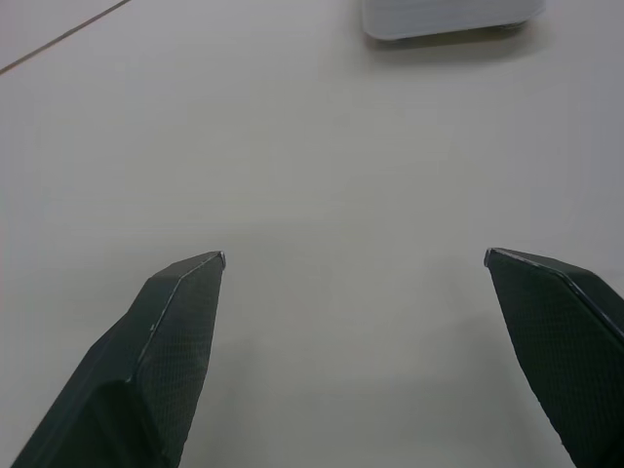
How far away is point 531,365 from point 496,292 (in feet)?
0.07

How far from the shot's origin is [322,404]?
0.10 meters

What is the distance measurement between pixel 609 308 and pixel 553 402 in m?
0.02

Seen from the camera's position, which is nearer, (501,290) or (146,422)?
(146,422)

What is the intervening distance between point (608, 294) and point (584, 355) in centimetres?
1.2

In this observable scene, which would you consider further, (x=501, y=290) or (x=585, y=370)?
(x=501, y=290)

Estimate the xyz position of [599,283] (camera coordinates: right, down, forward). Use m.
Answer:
(0.052, 0.009, 0.069)

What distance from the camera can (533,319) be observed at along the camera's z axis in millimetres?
79

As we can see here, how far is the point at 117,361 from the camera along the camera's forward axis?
5.8 centimetres

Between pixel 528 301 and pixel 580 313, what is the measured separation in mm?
15

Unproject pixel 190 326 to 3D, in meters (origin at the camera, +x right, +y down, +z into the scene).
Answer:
(-0.024, 0.018, 0.075)

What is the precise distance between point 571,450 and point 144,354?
3.00 inches

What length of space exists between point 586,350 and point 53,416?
0.275ft

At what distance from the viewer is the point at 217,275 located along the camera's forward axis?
0.315 feet

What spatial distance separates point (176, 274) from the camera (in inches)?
2.96

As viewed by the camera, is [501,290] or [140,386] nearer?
[140,386]

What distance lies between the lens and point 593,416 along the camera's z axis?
0.06 meters

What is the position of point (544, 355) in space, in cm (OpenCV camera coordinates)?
(4.6, 2.4, 7.5)

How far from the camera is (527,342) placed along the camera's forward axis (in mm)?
82

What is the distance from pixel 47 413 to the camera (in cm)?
5.5

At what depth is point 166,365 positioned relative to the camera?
0.211 ft
